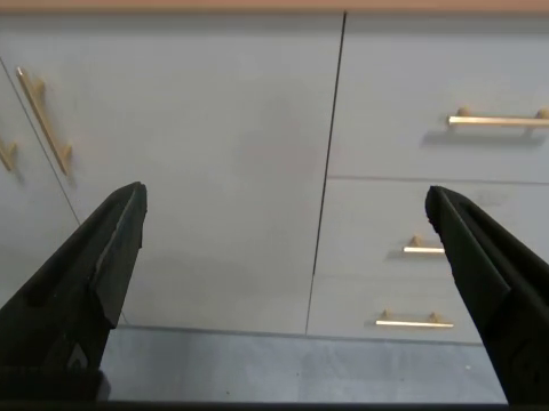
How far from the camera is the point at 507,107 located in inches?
16.70

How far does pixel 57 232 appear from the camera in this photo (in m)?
0.59

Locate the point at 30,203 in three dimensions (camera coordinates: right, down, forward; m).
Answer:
(-0.365, -0.003, 0.544)

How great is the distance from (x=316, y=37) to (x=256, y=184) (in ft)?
0.67

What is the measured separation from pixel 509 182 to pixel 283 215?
0.991ft

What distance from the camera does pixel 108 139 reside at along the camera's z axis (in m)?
0.47

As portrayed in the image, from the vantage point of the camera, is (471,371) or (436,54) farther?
(471,371)

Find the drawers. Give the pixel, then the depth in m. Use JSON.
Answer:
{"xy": [480, 114], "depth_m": 0.429}

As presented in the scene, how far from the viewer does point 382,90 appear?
410 mm

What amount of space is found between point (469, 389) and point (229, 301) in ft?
1.78

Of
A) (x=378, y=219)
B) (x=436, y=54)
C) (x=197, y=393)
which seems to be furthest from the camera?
(x=197, y=393)

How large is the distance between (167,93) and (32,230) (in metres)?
0.36

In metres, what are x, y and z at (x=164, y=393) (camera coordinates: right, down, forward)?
(-0.240, 0.410, 0.804)

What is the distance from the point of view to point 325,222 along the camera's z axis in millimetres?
547

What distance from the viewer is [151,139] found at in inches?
18.21

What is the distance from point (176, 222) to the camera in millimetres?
560

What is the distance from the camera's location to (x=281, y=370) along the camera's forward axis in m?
0.83

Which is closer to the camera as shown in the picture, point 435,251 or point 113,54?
point 113,54
